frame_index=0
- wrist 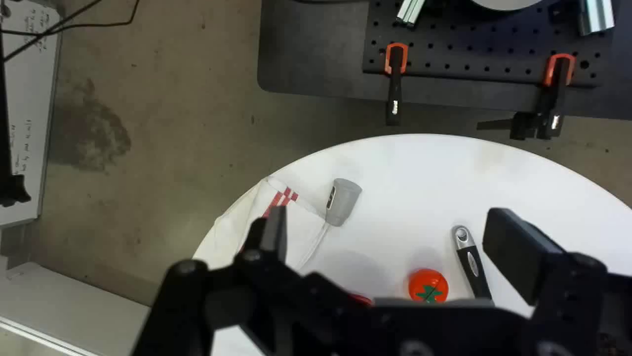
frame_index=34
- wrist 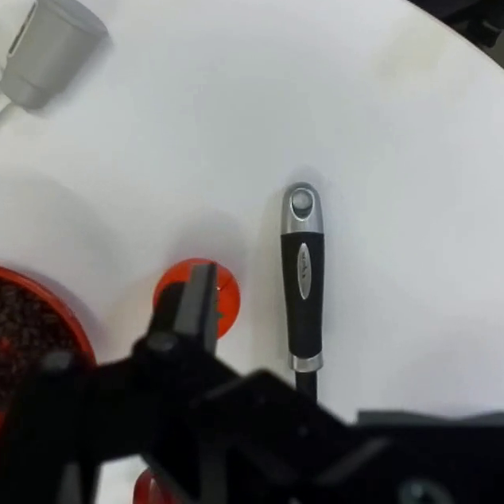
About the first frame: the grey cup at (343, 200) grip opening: 43mm
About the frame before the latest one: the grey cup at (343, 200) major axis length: 78mm
